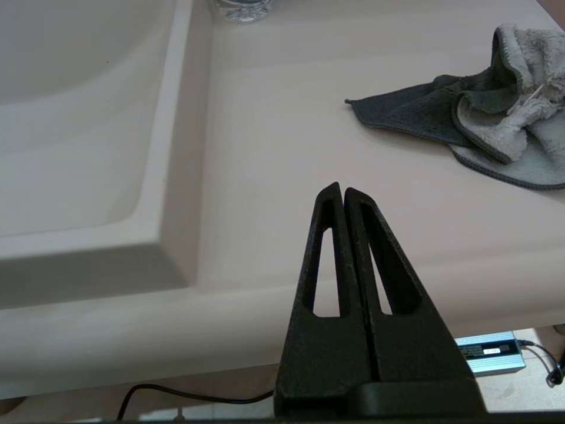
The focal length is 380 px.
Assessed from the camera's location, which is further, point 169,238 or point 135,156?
point 135,156

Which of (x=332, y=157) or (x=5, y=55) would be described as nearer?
(x=332, y=157)

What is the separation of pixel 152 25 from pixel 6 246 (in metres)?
0.286

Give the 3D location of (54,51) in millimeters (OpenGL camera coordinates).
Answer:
(-248, 175, -435)

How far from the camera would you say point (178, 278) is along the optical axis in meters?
0.246

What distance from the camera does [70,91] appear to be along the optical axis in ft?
1.488

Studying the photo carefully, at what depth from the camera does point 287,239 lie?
0.267 meters

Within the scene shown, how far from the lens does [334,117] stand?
1.087ft

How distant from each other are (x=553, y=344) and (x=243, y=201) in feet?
3.494

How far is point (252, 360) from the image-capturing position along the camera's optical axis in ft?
0.846

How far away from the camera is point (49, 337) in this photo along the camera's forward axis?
0.253 metres

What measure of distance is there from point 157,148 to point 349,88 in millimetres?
190

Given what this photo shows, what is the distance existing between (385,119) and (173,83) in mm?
165

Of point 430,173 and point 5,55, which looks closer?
point 430,173

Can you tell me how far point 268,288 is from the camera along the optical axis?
247mm

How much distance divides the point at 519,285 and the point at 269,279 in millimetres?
163

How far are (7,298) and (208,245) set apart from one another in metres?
0.128

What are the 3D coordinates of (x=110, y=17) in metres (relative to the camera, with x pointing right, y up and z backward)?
(-0.179, 0.203, -0.411)

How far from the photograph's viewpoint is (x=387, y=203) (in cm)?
27.4

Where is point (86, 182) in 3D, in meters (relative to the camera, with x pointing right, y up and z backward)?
(-0.178, 0.027, -0.362)

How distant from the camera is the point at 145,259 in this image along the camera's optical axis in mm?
228
